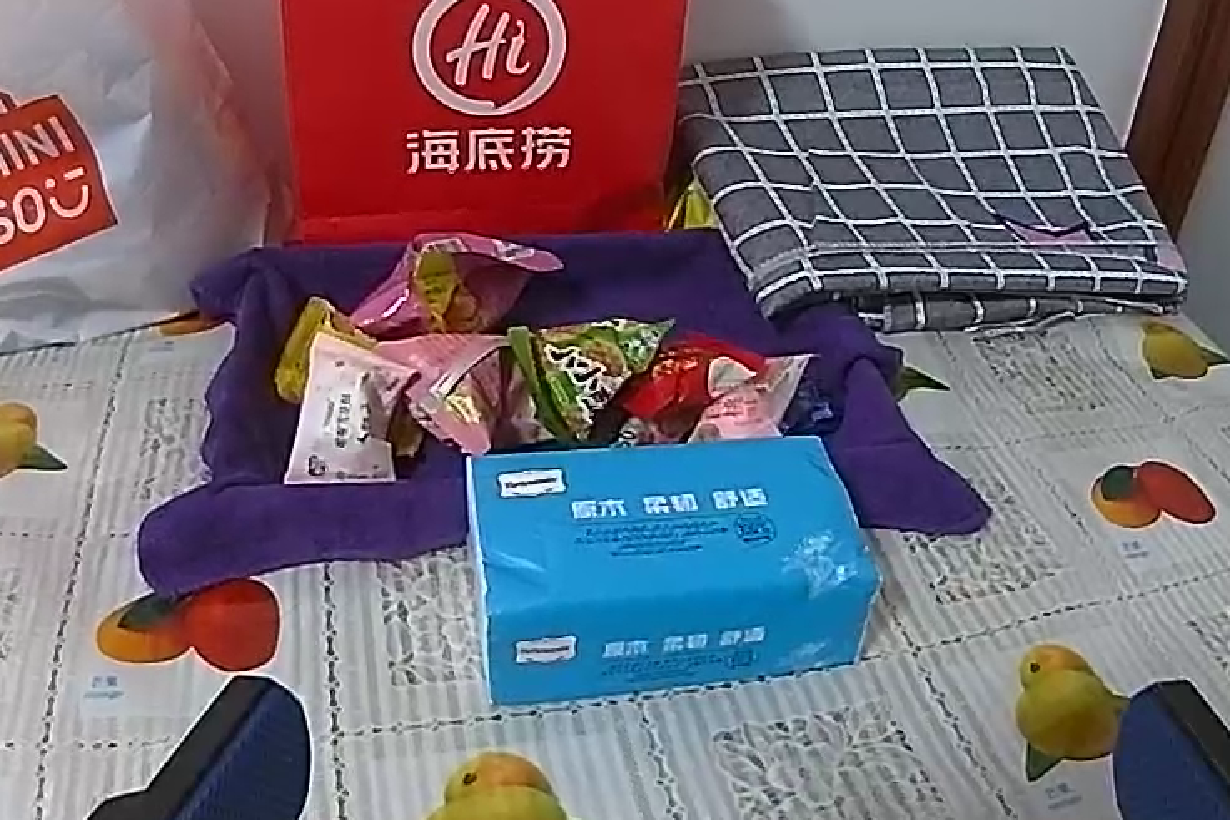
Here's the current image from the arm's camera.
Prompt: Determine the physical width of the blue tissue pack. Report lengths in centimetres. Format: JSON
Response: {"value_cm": 10}

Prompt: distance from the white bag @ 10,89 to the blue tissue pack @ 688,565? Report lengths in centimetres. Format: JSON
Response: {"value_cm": 41}

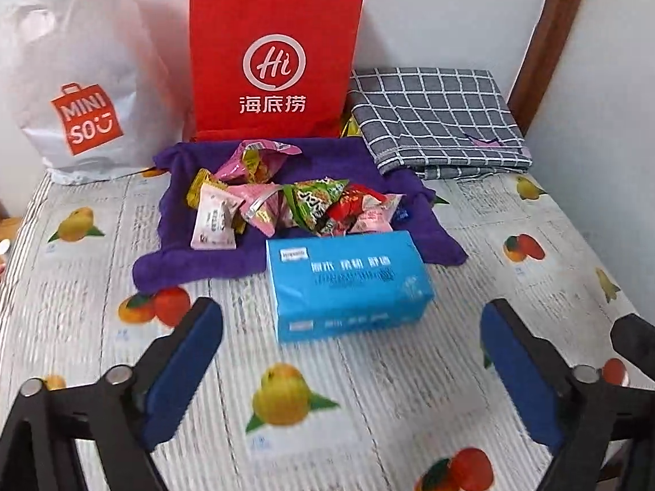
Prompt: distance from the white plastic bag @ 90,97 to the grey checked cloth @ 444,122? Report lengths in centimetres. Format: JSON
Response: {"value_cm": 56}

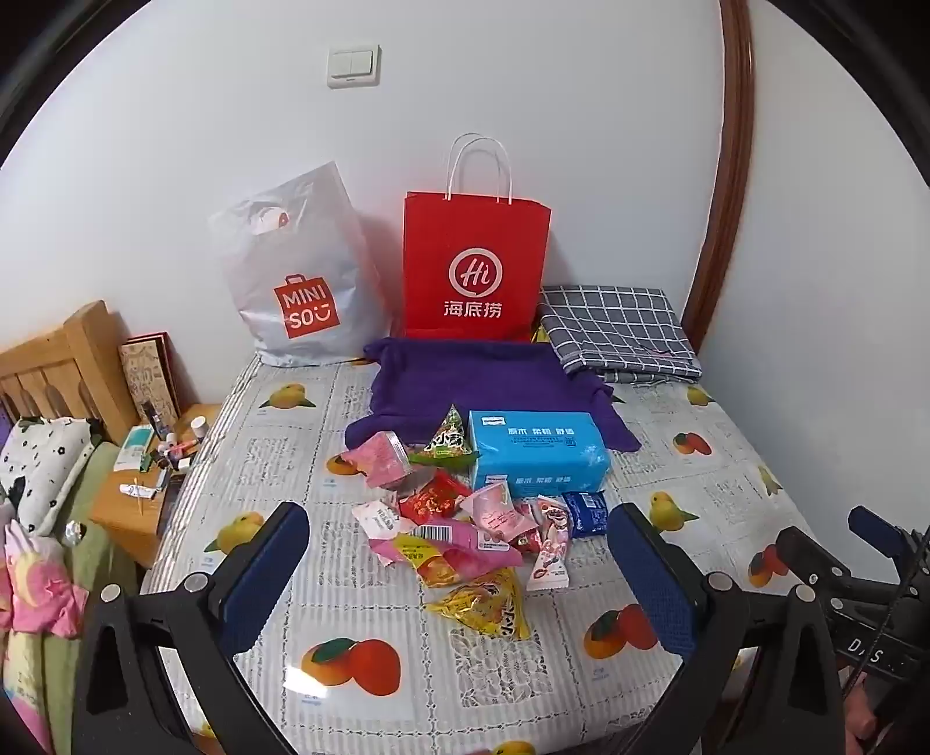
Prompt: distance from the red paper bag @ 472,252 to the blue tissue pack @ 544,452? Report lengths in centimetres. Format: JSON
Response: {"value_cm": 33}

